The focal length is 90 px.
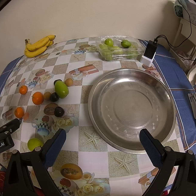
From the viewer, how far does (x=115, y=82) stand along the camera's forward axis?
272 mm

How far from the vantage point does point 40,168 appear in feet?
0.134

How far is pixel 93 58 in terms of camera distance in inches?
13.88

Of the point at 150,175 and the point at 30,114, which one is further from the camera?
the point at 30,114

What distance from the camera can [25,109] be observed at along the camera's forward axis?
0.250 meters

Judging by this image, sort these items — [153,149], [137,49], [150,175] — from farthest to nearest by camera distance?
[137,49], [150,175], [153,149]

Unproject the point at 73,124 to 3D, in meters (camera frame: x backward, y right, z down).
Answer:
(-0.220, -0.061, 0.065)

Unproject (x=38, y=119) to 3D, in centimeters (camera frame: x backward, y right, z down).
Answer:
(-22.7, -17.5, 6.1)

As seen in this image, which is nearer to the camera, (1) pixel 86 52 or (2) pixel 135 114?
(2) pixel 135 114

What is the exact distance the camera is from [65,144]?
19.3 cm

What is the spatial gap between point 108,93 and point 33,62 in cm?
45.4

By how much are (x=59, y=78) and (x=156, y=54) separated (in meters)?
0.479

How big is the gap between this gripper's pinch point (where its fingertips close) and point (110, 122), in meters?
0.095

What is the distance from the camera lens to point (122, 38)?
363mm

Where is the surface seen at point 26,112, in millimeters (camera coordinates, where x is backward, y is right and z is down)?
(-243, -243, 44)

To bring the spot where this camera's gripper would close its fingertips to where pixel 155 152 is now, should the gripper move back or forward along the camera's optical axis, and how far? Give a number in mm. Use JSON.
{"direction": "back", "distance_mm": 64}

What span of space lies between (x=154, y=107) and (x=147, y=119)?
46 mm

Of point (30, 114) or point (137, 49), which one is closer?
point (30, 114)

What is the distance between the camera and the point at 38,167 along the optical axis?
1.65 inches

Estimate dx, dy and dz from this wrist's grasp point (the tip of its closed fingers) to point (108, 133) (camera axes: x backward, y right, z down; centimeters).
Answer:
(-6.6, 1.6, 3.5)

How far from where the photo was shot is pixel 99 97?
244 millimetres

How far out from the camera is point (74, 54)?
375mm

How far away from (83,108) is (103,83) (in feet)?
0.285

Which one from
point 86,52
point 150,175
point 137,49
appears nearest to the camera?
point 150,175

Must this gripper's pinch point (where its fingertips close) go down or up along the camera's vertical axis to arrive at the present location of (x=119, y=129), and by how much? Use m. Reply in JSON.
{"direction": "down", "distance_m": 0.029}

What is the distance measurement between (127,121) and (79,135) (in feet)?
0.396

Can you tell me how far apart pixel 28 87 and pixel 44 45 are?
29.6cm
